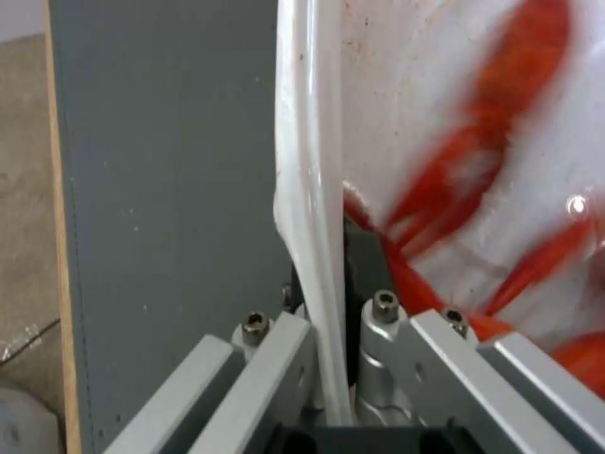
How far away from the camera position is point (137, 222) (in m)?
0.146

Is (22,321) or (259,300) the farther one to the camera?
(22,321)

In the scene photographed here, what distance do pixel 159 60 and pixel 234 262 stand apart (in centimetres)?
10.5

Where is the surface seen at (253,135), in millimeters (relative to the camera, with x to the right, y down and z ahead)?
(-27, -37, 168)

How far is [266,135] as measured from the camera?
6.68 inches

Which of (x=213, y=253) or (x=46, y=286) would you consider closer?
(x=213, y=253)

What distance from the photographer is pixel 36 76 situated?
3.413ft

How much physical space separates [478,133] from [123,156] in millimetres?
185

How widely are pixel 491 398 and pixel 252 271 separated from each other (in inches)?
4.11

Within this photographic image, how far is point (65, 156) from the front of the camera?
15.4 cm

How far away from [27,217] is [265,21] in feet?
3.418

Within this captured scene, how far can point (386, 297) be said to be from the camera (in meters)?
0.097

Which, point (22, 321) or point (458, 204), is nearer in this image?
point (458, 204)

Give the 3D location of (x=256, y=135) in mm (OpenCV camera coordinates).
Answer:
(-25, -37, 168)

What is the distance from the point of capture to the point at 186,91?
0.569 feet

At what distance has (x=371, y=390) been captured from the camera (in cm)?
9.5

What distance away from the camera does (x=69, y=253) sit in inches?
5.40
